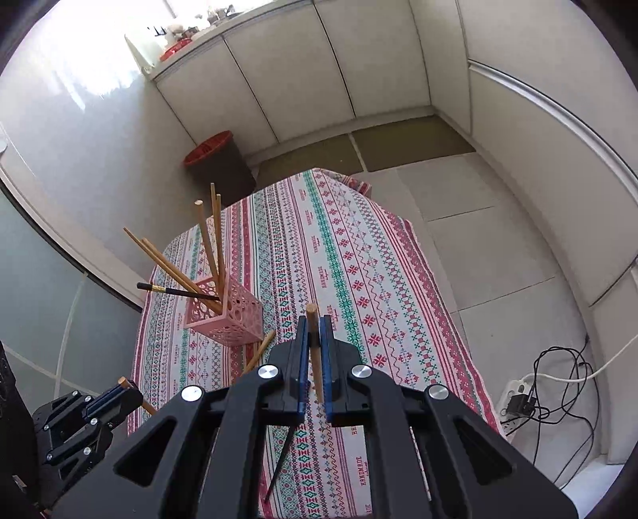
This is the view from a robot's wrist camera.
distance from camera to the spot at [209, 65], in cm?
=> The camera is 74.8cm from the spot at [209, 65].
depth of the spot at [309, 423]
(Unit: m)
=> 0.269m from the camera.
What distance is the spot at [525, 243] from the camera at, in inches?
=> It's roughly 20.7in from the lens.
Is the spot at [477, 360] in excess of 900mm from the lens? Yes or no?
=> No
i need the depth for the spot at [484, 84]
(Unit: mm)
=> I'd estimate 467mm.
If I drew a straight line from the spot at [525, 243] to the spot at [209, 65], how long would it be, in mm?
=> Estimated: 1382mm.
